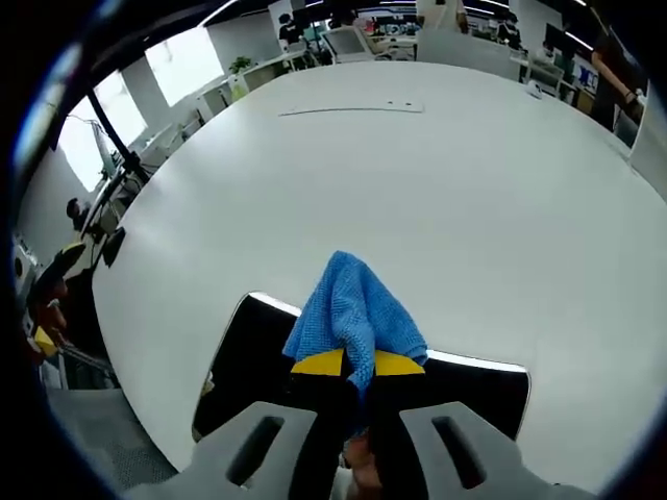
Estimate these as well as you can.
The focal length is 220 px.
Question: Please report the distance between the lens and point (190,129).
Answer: Approx. 121.6 in.

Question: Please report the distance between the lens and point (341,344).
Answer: Approx. 3.9 in.

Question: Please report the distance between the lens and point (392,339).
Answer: Approx. 4.0 in.

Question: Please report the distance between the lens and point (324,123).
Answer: Approx. 12.4 in.

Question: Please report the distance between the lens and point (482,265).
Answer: Approx. 5.8 in.

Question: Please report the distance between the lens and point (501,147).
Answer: Approx. 8.7 in.

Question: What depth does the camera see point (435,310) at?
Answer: Approx. 5.4 in.

